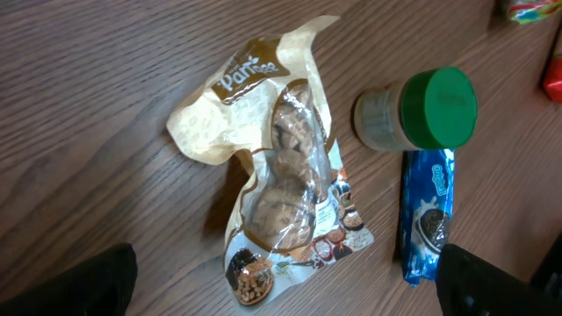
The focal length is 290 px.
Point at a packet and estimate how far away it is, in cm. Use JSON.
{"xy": [255, 117], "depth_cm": 21.1}
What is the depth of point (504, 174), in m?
0.407
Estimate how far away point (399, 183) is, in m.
0.317
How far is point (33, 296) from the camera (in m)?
0.062
